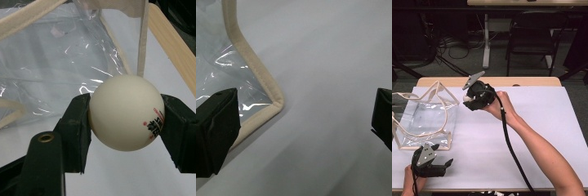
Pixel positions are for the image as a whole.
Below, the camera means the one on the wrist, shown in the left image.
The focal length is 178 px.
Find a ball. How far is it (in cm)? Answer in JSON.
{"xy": [125, 111], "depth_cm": 7.9}
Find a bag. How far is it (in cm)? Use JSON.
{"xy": [52, 57], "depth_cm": 32.6}
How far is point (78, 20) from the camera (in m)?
0.38
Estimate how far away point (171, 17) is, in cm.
144.2
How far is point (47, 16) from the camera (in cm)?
36.6
